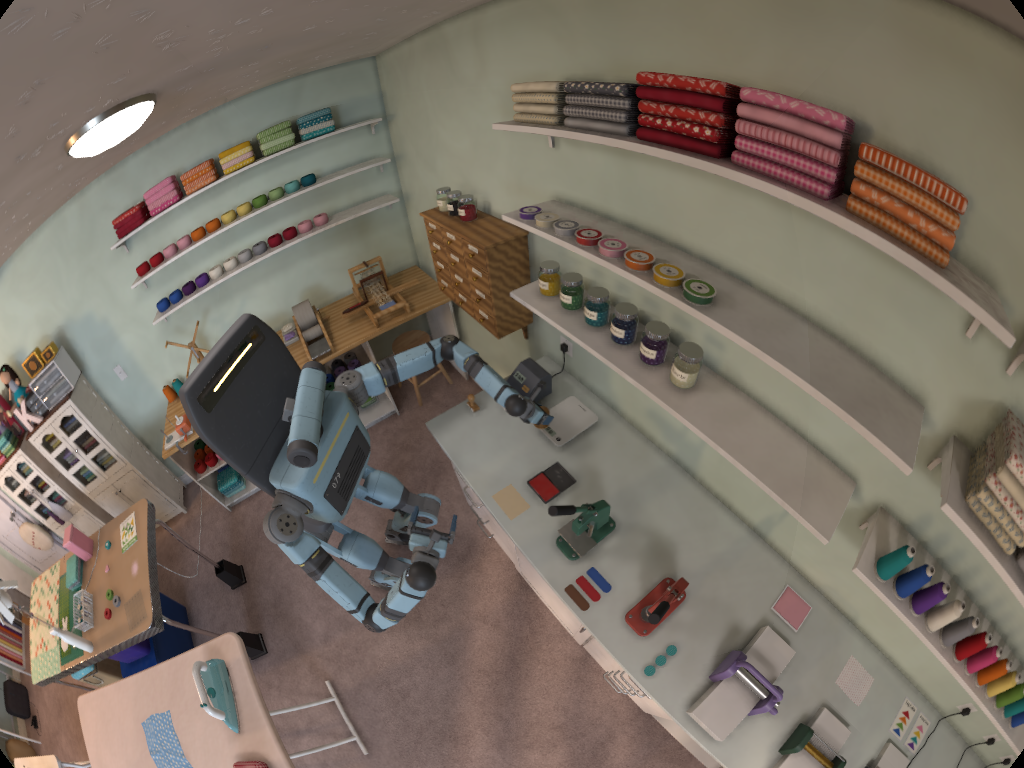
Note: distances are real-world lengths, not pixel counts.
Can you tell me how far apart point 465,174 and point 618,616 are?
1876mm

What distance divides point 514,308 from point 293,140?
1.634 metres

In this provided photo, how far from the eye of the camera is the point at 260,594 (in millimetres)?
1796

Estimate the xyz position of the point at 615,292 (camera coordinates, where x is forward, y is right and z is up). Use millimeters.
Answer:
(1196, 342, 302)

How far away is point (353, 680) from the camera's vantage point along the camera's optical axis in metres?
1.473

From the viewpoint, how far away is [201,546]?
200.1 cm

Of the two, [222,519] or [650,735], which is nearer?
[650,735]

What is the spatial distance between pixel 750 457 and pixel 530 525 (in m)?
0.739

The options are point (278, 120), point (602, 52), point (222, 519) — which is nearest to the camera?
point (602, 52)

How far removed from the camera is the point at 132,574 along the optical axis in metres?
0.987

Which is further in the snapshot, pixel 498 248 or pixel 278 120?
pixel 278 120

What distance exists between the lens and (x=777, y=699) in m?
0.584

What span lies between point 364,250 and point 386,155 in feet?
2.295

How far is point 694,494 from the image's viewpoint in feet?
4.015

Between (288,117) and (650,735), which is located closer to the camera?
(650,735)

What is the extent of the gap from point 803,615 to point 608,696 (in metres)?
1.067

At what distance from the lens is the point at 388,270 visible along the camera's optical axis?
8.769ft

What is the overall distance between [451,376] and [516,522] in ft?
6.382

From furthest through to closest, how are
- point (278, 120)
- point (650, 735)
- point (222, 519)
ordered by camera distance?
point (222, 519) → point (278, 120) → point (650, 735)

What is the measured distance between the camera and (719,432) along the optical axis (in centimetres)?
84.1

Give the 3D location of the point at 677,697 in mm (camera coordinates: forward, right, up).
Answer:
(756, 478, -905)

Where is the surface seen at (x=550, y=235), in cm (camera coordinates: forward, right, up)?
(98.3, 10.6, 40.7)

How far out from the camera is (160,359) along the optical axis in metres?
1.837
